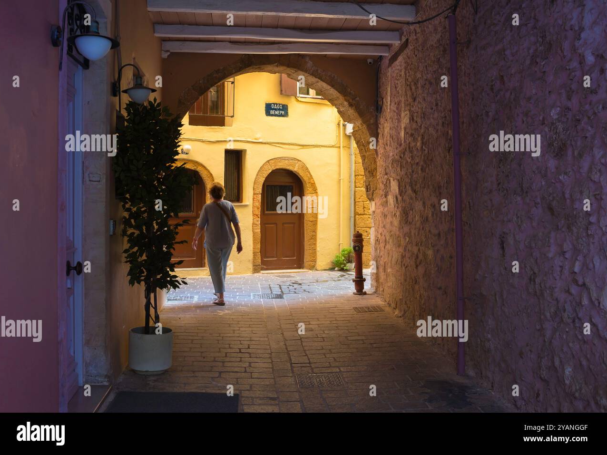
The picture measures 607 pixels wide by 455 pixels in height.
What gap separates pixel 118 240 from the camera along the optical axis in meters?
4.79

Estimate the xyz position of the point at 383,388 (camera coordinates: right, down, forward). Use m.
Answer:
(0.63, 1.27, 4.52)

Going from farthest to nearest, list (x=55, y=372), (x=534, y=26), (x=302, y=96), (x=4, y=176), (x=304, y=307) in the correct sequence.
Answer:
(x=302, y=96) > (x=304, y=307) > (x=534, y=26) > (x=55, y=372) > (x=4, y=176)

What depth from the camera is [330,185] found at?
14.1m

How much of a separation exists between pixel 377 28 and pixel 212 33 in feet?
7.13

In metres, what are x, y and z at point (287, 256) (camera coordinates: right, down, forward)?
(-0.40, 0.70, 14.04)

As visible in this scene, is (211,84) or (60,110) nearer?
(60,110)

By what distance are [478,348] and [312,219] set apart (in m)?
9.43

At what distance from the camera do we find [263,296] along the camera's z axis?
938 centimetres

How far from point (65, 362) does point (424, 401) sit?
2505 mm

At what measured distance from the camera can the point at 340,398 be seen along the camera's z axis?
14.2ft

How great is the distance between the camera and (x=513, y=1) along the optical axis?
13.1ft

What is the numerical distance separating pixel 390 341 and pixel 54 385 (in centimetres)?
381

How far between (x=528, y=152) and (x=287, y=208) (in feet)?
34.5

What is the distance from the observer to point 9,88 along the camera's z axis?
2423mm

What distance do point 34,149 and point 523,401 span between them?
3386 mm

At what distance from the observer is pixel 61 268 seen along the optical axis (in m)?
3.21

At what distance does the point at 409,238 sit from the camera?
22.9ft

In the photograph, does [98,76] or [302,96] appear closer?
[98,76]

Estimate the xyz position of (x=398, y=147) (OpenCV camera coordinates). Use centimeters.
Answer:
(126, -106, 758)

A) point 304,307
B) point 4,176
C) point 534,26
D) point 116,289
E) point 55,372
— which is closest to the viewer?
point 4,176

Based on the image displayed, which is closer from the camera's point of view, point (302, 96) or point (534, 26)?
point (534, 26)

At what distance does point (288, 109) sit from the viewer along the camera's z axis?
1366 cm
